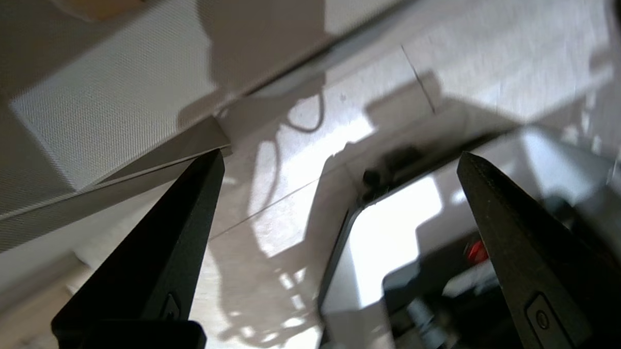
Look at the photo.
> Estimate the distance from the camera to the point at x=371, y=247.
44.2 centimeters
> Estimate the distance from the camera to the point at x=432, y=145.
67.8 centimeters
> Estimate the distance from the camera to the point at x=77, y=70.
22.3 centimeters
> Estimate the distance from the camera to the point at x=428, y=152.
67.7 centimeters
